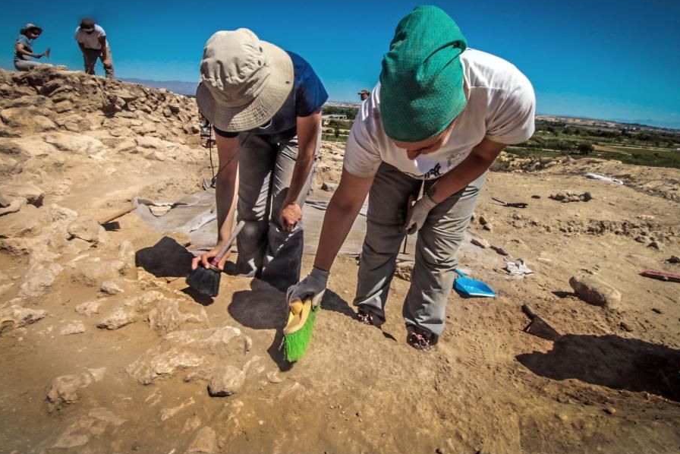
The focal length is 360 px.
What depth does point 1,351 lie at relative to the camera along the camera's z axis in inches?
57.4

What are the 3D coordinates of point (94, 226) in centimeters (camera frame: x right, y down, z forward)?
(-157, 0, 235)

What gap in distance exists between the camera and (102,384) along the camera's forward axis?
134 centimetres

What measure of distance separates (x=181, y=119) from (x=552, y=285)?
25.1 ft

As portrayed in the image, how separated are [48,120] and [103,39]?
274 centimetres

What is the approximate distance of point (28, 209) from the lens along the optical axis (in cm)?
236

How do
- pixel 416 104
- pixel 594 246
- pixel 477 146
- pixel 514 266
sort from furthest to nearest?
1. pixel 594 246
2. pixel 514 266
3. pixel 477 146
4. pixel 416 104

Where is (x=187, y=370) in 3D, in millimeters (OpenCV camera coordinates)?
(-605, 572, 1462)

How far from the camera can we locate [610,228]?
14.8 ft

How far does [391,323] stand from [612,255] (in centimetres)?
315

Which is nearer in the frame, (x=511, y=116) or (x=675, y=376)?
(x=511, y=116)

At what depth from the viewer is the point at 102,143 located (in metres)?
5.27

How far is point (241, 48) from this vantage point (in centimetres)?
156

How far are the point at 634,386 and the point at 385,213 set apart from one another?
1.65m

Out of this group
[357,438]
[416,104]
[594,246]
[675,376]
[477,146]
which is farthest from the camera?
[594,246]

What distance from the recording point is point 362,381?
5.00 ft

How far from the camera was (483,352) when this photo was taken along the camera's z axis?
2143 millimetres

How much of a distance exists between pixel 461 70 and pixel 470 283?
7.07 ft

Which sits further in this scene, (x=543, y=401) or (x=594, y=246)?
(x=594, y=246)

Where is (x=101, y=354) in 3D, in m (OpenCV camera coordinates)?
(-0.96, 0.52, 1.49)

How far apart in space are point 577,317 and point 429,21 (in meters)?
2.46

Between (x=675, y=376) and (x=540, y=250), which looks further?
(x=540, y=250)

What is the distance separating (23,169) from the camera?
379 centimetres
